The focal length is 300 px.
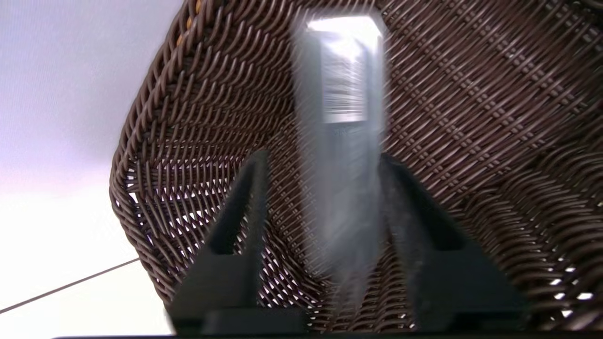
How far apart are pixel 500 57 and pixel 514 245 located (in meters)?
0.096

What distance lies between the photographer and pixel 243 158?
261mm

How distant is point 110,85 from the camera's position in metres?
0.170

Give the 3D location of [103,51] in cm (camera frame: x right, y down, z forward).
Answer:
(-10.0, -6.1, 15.2)

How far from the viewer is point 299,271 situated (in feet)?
0.796

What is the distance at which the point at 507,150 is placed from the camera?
16.0 centimetres

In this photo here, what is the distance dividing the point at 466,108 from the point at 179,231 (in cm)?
20.6

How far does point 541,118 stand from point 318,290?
17.7cm

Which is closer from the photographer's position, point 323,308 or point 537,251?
point 537,251

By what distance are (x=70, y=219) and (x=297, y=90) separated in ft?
0.728

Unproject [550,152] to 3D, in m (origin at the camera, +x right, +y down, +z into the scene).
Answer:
(0.124, -0.009, 0.149)

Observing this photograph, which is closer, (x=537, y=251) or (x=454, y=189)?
(x=537, y=251)

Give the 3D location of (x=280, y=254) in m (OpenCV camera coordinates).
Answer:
(-0.017, 0.067, 0.246)

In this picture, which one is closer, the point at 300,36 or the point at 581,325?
the point at 581,325

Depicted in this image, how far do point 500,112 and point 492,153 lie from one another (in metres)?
0.022

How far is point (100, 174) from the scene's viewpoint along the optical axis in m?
0.229

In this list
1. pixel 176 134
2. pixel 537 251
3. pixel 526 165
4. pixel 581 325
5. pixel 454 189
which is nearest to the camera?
pixel 581 325

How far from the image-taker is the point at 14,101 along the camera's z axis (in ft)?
0.491

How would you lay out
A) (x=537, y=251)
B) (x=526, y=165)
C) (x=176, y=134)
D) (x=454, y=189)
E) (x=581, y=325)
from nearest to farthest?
(x=581, y=325) → (x=537, y=251) → (x=526, y=165) → (x=454, y=189) → (x=176, y=134)

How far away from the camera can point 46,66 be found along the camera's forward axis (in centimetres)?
14.4

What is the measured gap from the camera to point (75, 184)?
223 mm

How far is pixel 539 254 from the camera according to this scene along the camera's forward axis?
0.369ft

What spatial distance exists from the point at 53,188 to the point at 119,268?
0.752ft
